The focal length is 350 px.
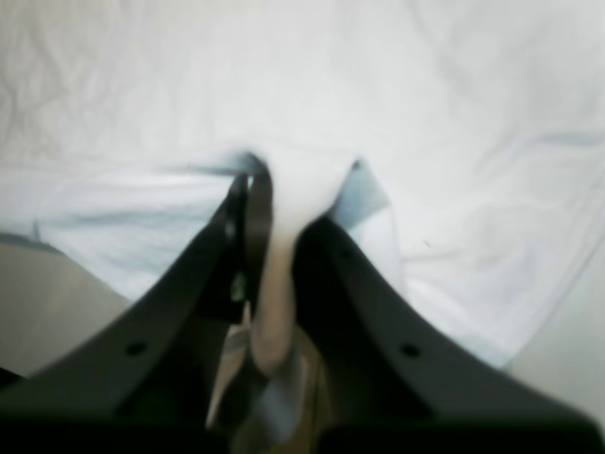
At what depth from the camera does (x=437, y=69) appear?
0.17 metres

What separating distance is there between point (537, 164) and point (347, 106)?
0.09 meters

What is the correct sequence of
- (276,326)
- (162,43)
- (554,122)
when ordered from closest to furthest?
(276,326)
(554,122)
(162,43)

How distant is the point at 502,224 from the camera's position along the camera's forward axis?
0.535 ft

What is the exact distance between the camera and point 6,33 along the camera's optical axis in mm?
293

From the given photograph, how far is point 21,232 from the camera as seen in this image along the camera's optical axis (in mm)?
253

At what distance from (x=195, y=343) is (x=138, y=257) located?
0.16m

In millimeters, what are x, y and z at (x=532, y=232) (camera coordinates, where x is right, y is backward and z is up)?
(100, -159, -2)

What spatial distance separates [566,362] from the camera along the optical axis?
0.15m

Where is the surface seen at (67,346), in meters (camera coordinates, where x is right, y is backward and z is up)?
(-0.185, -0.256, -0.094)

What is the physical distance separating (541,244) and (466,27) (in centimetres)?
10.6

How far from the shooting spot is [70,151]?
25.7 cm

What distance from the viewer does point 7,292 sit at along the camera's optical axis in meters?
0.28

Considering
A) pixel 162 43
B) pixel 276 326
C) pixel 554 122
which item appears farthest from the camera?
pixel 162 43

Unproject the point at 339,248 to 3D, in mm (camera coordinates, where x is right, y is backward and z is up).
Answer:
(9, -87, -5)

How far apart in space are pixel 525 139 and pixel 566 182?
0.03 m

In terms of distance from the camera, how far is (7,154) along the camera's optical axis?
27.9cm

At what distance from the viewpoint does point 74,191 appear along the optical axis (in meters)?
0.22

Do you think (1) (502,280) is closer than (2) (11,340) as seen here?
Yes

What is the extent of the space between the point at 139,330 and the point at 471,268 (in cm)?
15.0

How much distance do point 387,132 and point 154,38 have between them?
0.18 m

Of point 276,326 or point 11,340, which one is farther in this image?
point 11,340

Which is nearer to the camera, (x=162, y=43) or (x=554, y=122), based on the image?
(x=554, y=122)
